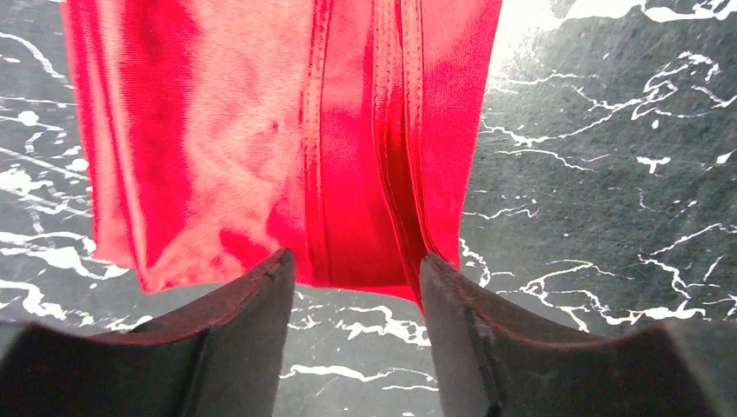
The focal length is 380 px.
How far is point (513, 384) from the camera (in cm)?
6.0
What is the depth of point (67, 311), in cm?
23.1
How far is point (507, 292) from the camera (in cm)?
22.2
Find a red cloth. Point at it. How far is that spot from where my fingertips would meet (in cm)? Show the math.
Where the fingertips would meet: at (355, 256), depth ≈ 14.9 cm
Red cloth: at (280, 113), depth ≈ 18.0 cm
Ahead = object depth - fingertip depth = 18.0 - 14.9 = 3.1 cm
Right of the fingertips ≈ -3.7 cm
Down from the fingertips ≈ -6.5 cm
Total distance = sqrt(ahead^2 + right^2 + down^2) = sqrt(3.1^2 + (-3.7)^2 + (-6.5)^2) = 8.1 cm
